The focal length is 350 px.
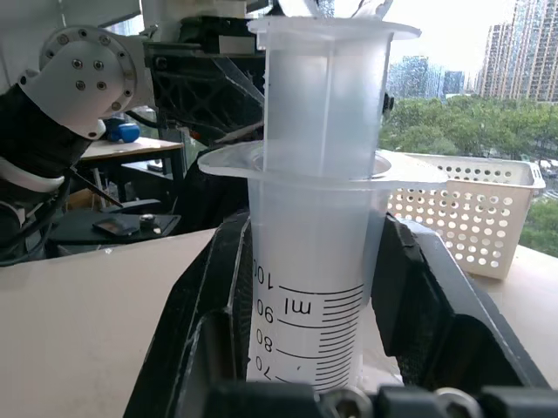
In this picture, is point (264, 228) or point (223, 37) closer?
point (264, 228)

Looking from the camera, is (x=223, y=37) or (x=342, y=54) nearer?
(x=342, y=54)

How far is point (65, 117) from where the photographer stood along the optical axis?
8.42 inches

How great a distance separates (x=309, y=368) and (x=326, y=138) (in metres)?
0.060

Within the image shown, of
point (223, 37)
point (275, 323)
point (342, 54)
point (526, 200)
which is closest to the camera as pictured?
point (342, 54)

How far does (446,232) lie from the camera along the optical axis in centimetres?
42.9

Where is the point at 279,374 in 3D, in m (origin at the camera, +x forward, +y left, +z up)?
(0.092, -0.001, -0.045)

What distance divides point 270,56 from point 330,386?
0.278 feet

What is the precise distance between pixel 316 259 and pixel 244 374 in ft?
0.094

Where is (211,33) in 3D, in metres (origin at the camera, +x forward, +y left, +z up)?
(0.147, 0.027, 0.076)

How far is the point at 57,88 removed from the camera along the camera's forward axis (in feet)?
0.670

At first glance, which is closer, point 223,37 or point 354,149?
point 354,149

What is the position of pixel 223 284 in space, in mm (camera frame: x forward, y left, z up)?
(64, 9, -14)

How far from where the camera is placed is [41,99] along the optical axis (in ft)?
0.676

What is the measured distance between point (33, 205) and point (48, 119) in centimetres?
6.8

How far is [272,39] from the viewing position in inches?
2.72

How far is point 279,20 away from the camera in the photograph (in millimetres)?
67

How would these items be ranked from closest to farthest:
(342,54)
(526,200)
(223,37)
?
(342,54) < (223,37) < (526,200)

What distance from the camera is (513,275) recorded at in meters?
0.377

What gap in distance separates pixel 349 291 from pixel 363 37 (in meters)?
0.056

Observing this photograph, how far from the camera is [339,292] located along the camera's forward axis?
8.2 cm

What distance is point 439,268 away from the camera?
0.065m

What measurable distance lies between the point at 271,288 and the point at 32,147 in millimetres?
214
